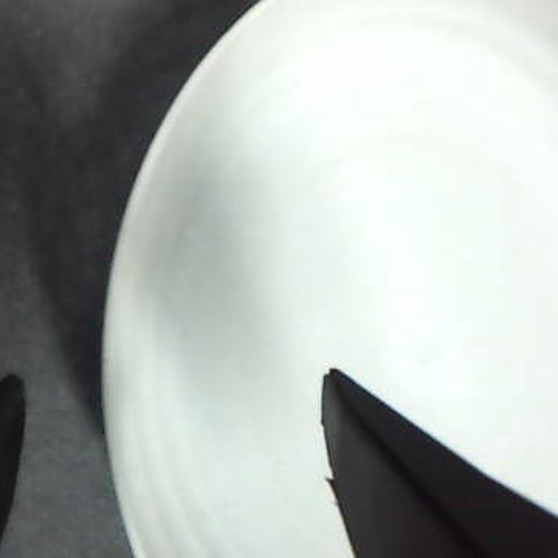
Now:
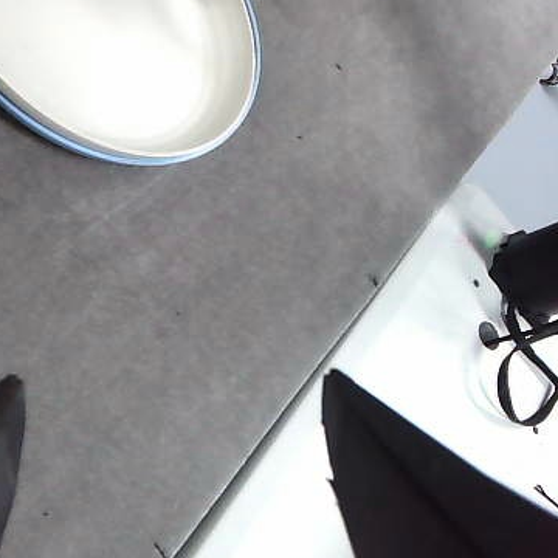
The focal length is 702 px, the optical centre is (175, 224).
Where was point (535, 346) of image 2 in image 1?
out of view
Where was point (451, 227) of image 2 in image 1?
out of view
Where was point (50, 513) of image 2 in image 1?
out of view
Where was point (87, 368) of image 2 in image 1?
out of view
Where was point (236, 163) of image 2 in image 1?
out of view
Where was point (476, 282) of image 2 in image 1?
out of view
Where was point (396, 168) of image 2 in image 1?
out of view
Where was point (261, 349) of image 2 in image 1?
out of view
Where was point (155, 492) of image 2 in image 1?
out of view
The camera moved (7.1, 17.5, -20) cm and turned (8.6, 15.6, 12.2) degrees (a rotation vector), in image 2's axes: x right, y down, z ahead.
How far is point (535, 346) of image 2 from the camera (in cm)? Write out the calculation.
In image 1: out of view, so can't triangulate
Estimated depth ≈ 52.4 cm
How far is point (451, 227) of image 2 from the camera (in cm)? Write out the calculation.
In image 1: out of view, so can't triangulate
Estimated depth ≈ 51.9 cm
